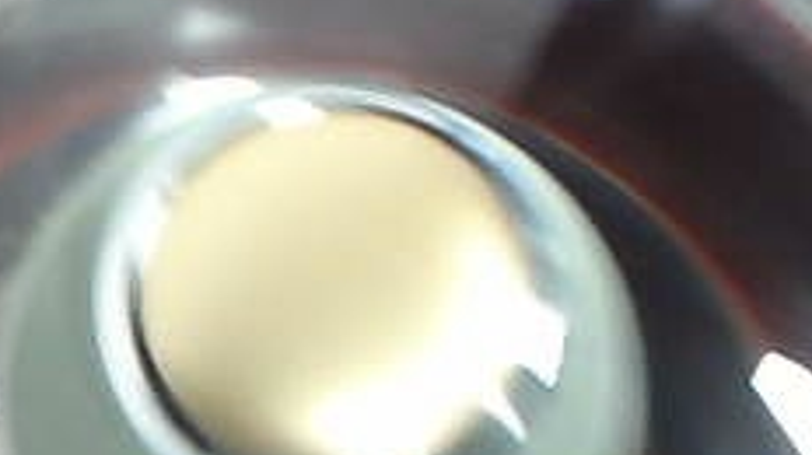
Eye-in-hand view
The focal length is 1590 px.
**Question:** Would you mind estimating how wide the knob at pixel 337,306 is?
**Answer:** 3.9 centimetres

